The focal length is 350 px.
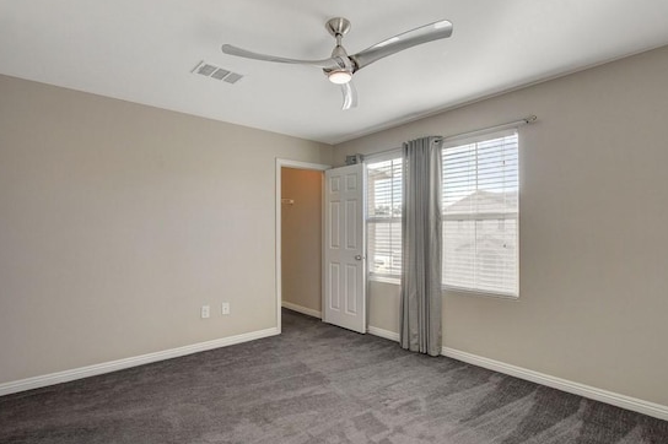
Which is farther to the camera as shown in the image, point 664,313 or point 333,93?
point 333,93

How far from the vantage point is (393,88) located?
311cm

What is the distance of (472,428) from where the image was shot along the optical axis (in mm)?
2241

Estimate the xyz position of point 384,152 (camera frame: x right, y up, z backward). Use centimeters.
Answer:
(62, 83, -424)

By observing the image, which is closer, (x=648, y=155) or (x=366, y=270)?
(x=648, y=155)

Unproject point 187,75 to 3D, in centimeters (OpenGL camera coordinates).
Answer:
(-116, 117, -285)

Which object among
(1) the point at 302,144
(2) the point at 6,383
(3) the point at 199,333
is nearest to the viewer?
(2) the point at 6,383

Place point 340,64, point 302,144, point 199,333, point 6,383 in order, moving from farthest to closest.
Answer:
point 302,144, point 199,333, point 6,383, point 340,64

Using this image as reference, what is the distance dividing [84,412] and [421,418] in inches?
91.7

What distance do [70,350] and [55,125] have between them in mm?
1906

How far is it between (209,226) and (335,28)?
2.55 meters

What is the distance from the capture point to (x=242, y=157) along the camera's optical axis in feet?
13.7

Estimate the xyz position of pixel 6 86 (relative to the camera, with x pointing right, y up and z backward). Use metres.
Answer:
(-2.57, 1.07, -2.84)

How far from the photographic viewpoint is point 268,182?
4384 mm

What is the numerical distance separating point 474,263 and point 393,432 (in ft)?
5.83

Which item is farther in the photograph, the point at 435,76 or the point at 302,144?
the point at 302,144

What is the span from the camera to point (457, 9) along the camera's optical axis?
200 centimetres

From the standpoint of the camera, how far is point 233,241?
4.08 metres

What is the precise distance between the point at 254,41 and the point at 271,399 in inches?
100

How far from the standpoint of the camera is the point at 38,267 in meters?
2.92

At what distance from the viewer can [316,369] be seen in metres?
3.23

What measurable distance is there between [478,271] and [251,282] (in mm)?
2526

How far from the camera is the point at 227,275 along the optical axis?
402cm
